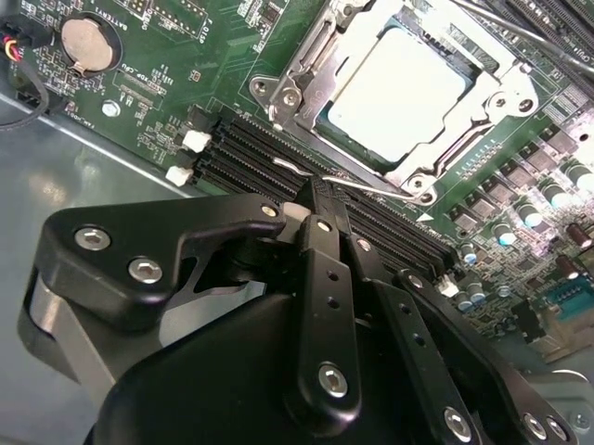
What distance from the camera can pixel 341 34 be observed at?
134mm

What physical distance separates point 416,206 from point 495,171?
0.038 meters

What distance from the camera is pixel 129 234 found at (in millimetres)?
76

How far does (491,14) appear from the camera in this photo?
0.130m

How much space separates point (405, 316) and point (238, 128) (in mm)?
108

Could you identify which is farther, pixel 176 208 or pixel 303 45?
pixel 303 45

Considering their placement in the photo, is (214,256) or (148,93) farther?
(148,93)

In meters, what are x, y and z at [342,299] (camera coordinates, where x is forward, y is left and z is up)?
(0.086, -0.011, -0.018)

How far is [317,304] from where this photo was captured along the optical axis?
79 millimetres

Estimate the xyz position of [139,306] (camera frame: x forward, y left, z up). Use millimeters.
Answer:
(65, 28, -15)

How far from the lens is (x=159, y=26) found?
143mm

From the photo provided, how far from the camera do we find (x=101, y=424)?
5.0 cm

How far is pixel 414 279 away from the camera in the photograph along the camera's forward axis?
120 mm

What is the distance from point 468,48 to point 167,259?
131 millimetres

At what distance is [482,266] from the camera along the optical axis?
203mm

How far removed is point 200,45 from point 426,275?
159 millimetres

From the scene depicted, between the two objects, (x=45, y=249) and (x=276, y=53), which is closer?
(x=45, y=249)

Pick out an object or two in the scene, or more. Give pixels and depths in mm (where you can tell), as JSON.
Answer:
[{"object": "thin wire locking lever", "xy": [369, 189]}, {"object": "cpu cover", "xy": [483, 103], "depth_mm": 146}, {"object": "coin battery", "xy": [86, 42], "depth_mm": 143}]
